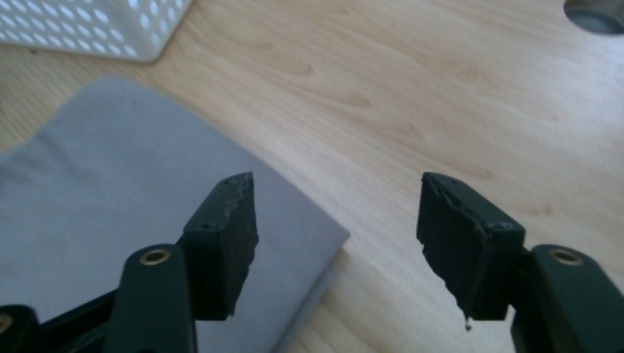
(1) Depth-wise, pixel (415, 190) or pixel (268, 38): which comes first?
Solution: I'd say pixel (415, 190).
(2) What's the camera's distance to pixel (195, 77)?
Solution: Its depth is about 23.8 cm.
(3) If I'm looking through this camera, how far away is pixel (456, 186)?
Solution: About 9.0 cm.
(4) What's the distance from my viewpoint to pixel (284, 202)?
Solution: 17.7 cm, roughly.
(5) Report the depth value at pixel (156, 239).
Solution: Depth: 17.8 cm.
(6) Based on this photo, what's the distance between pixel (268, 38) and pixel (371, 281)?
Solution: Just about 19.2 cm.
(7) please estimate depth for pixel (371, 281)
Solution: 16.1 cm, roughly.
